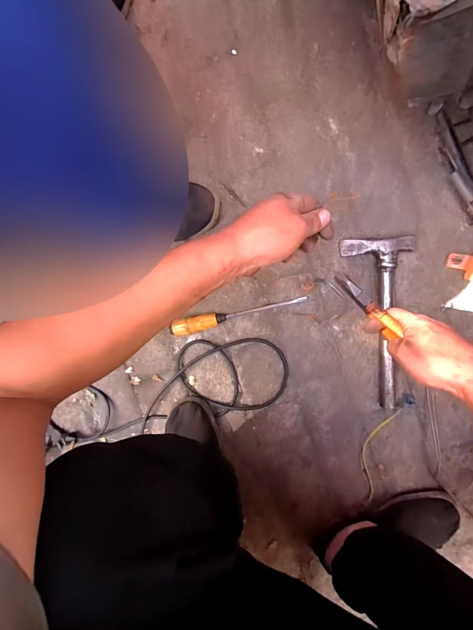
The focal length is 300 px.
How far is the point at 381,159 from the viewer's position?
0.537 m

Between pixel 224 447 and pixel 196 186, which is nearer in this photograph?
pixel 196 186

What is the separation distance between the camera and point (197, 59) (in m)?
0.550

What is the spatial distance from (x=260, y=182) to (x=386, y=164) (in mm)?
224

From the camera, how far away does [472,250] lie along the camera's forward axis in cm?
52.7

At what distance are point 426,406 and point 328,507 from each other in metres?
0.275

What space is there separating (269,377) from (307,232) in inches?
12.92

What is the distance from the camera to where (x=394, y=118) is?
530 mm

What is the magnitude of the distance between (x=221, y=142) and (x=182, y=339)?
38.0cm

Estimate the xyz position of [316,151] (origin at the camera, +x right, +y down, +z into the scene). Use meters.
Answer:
(0.144, -0.294, 0.543)

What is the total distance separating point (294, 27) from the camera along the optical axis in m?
0.536

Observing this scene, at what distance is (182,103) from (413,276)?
52.4cm

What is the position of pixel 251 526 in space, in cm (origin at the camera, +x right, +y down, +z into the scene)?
(3.2, 44.6, 63.8)

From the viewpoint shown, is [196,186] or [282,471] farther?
[282,471]

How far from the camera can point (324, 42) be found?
0.528m

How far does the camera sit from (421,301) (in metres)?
0.550

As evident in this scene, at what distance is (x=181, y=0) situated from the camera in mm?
549

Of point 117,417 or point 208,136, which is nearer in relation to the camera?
point 208,136

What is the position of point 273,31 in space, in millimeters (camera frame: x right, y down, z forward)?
(66, -506, 539)

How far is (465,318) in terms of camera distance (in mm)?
548

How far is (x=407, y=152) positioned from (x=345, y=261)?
0.214 metres
